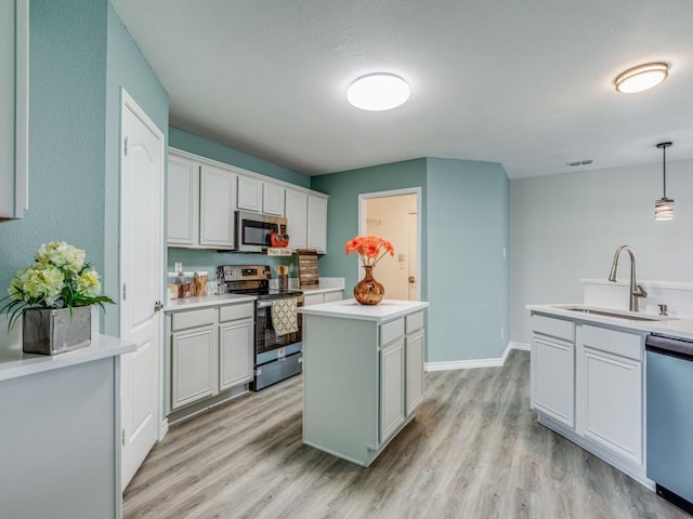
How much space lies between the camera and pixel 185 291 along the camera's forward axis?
3115 millimetres

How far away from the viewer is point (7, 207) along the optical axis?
879 mm

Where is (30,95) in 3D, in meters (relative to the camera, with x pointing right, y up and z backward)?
(-1.30, 0.67, -1.37)

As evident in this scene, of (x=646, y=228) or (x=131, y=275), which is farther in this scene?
(x=646, y=228)

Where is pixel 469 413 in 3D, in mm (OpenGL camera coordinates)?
(1028, -1290, -2787)

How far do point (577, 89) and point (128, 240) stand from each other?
3.13 meters

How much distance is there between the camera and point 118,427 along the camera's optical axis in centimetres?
116

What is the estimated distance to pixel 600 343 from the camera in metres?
2.09

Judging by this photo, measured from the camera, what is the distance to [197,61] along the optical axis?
2.12 meters

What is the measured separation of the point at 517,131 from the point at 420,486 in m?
3.10

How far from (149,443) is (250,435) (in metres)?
0.64

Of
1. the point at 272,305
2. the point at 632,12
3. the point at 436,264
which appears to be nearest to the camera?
the point at 632,12

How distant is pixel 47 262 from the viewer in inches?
43.8

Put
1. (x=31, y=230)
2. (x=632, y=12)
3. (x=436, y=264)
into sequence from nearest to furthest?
(x=31, y=230), (x=632, y=12), (x=436, y=264)

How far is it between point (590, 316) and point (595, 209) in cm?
312

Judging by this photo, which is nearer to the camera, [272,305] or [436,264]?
[272,305]

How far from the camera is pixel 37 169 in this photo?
1.38 metres

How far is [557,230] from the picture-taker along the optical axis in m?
4.71

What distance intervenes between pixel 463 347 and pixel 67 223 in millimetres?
3912

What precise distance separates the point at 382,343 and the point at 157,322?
1536mm

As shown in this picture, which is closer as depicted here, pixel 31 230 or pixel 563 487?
pixel 31 230

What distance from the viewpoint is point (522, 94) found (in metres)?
2.49

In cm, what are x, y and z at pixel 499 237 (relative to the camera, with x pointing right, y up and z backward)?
(194, 28, -422)
